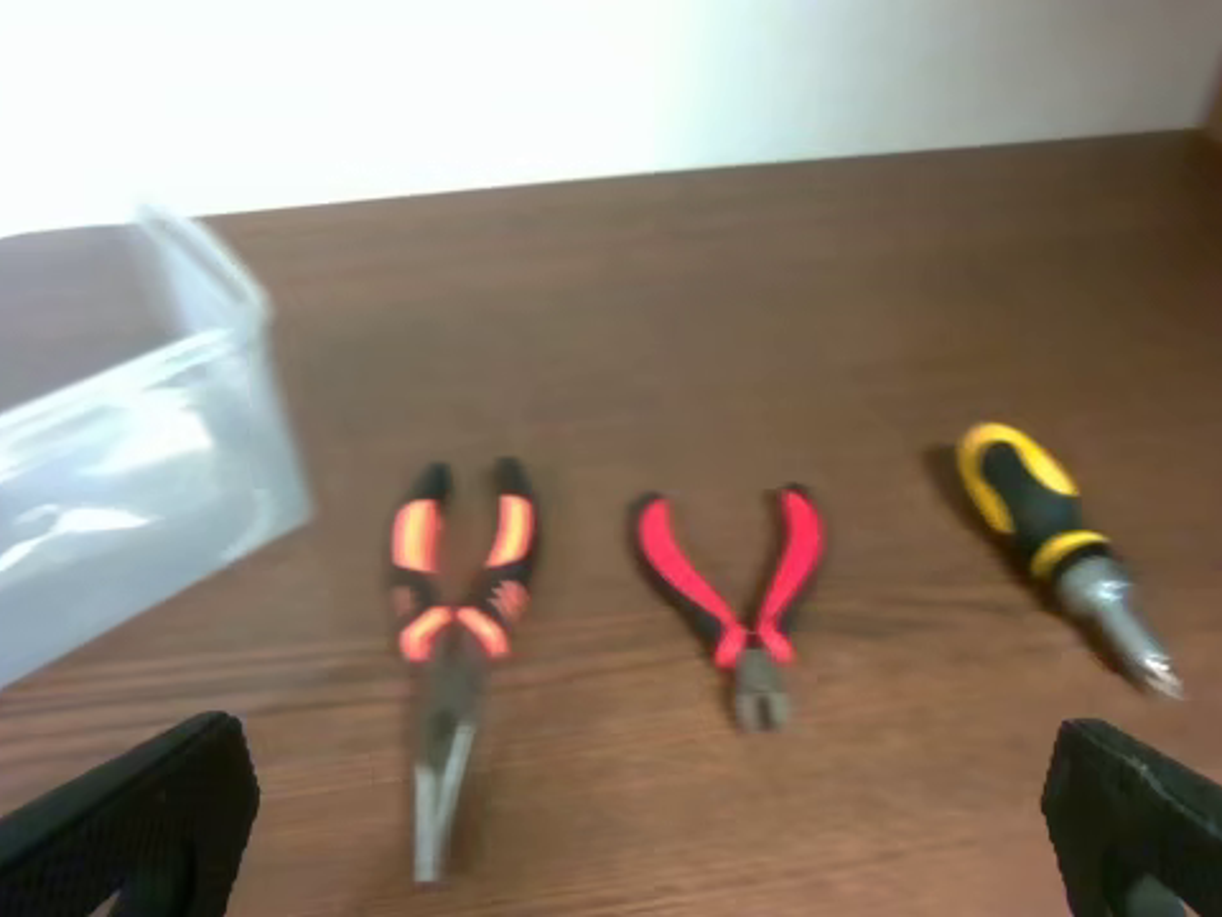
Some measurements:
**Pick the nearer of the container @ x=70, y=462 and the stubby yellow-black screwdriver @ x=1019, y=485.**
container

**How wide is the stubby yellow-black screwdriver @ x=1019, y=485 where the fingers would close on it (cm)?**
2.5

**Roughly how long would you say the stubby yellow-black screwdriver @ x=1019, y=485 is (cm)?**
11.3

